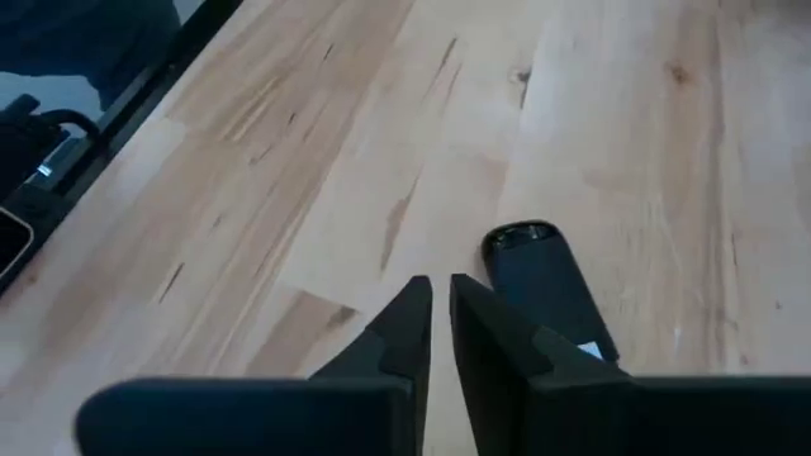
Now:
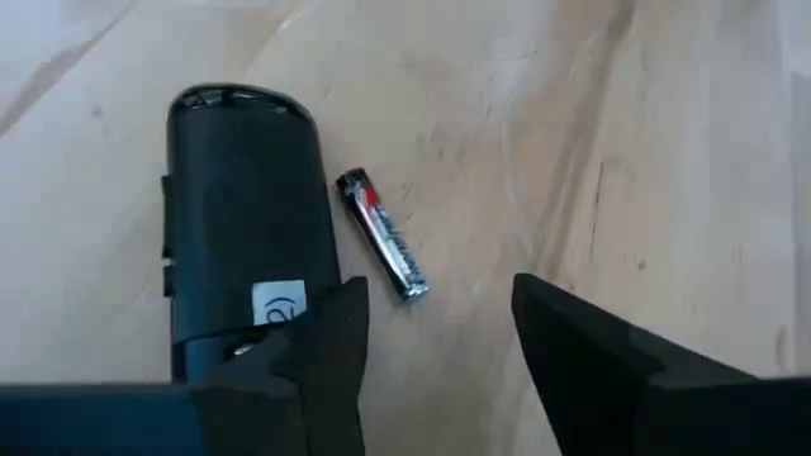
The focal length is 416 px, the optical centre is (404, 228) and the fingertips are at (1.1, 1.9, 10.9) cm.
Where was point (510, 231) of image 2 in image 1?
[686, 291]
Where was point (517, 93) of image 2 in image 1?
[663, 190]
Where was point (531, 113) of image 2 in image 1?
[676, 203]
